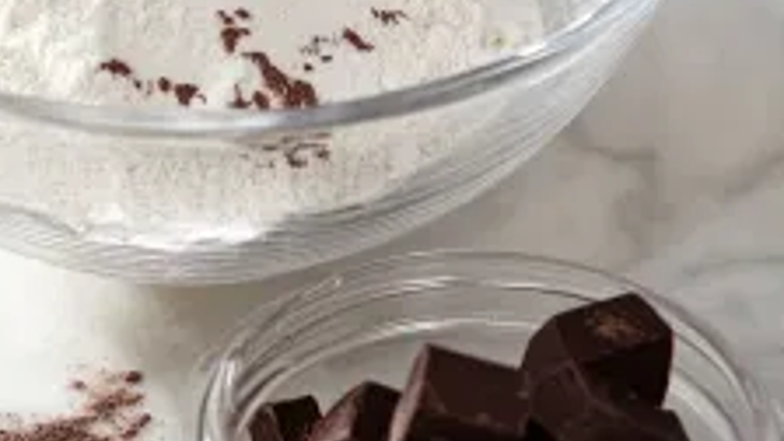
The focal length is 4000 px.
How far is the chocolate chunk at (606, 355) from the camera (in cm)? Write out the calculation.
Endpoints: (522, 360), (672, 360)
Actual size ≈ 2.7 cm
Apparent size = 672 − 522 = 150 px
Depth = focal length × actual size ÷ apparent size = 4000 × 2.7 ÷ 150 = 72.0 cm
